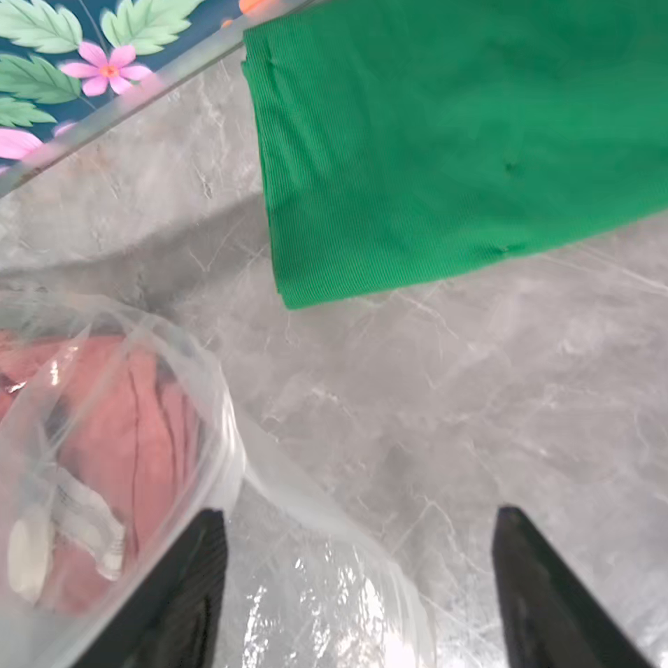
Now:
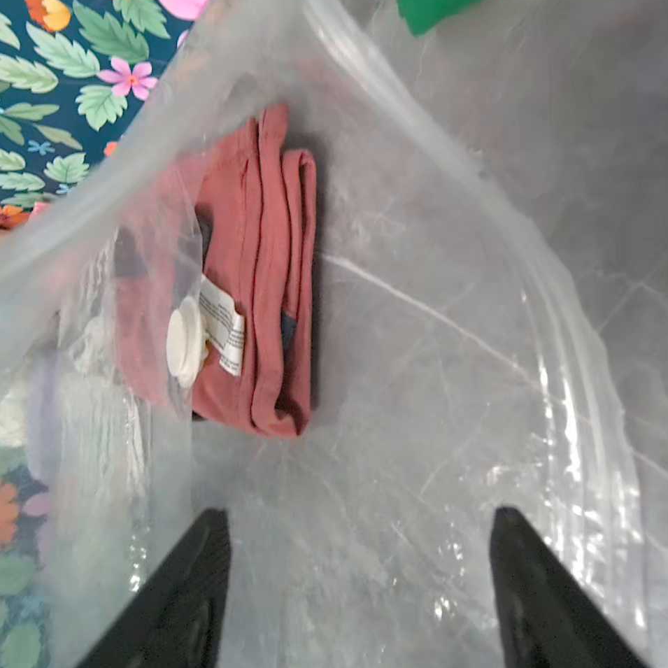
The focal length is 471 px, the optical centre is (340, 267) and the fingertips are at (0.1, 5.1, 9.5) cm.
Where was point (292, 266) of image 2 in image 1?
[176, 482]
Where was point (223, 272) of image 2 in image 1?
[89, 469]
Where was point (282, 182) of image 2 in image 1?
[162, 407]
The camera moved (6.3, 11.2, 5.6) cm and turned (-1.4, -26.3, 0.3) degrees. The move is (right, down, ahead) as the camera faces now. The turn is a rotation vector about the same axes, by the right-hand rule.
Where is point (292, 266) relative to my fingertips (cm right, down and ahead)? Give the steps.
Same point in image 1: (176, 482)
Lens distortion: small, but non-square pixels can throw off triangulation
Depth by eye ≈ 26.3 cm
Right of the camera = (x - centre x) * depth / focal length = (292 - 340) * 26.3 / 471 = -2.7 cm
Down from the camera = (y - centre y) * depth / focal length = (266 - 267) * 26.3 / 471 = -0.1 cm
From the fingertips = (right, down, depth) - fingertips = (-2.7, -0.1, 26.3) - (0.1, 5.1, 9.5) = (-2.8, -5.2, 16.8) cm
If I closed now, would that point be between the fingertips? no
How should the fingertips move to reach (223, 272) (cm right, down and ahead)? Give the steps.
Same point in image 1: (89, 469)
Lens distortion: small, but non-square pixels can throw off triangulation
Depth by eye ≈ 31.5 cm
Right of the camera = (x - centre x) * depth / focal length = (223 - 340) * 31.5 / 471 = -7.8 cm
Down from the camera = (y - centre y) * depth / focal length = (272 - 267) * 31.5 / 471 = 0.3 cm
From the fingertips = (right, down, depth) - fingertips = (-7.8, 0.3, 31.5) - (0.1, 5.1, 9.5) = (-7.9, -4.8, 22.0) cm
If I closed now, would that point be between the fingertips? no
